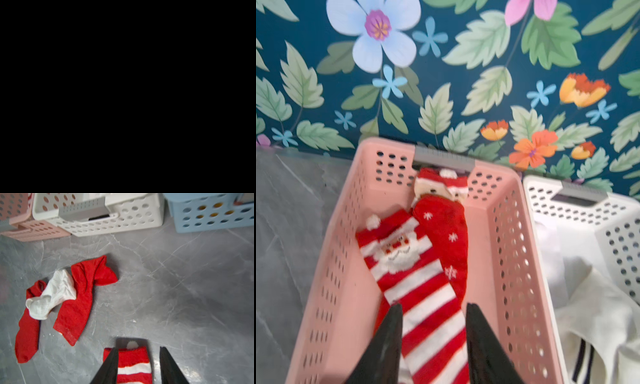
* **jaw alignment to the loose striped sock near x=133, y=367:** 0.5 centimeters left and 9.0 centimeters down
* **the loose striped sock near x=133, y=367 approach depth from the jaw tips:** 4.3 centimeters
